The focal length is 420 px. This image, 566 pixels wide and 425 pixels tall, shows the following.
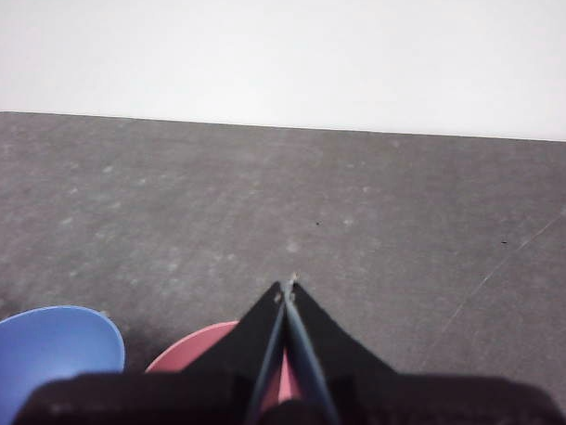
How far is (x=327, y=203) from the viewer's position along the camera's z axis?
59.1 centimetres

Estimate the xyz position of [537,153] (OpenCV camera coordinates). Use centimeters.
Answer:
(41.2, -9.5, 67.7)

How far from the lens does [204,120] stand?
0.842 meters

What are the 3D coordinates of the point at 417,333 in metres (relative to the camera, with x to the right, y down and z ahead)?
(0.130, 0.118, 0.406)

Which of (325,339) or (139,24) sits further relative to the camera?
(139,24)

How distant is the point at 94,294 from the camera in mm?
469

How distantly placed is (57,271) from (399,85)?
1.937 ft

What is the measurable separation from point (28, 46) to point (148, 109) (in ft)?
0.864

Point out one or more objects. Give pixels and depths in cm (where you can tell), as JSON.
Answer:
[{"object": "red bowl", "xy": [204, 347]}, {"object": "blue bowl", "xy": [46, 356], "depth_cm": 36.4}]

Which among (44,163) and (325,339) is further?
(44,163)

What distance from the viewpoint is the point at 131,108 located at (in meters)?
0.863

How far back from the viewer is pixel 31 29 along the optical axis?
81.4cm

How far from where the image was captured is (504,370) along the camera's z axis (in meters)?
0.370

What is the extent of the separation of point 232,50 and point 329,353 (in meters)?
0.743

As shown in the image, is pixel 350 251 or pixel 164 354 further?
pixel 350 251

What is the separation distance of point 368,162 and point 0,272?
529mm

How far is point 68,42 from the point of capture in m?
0.813

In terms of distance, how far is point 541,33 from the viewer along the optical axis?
62.5 cm
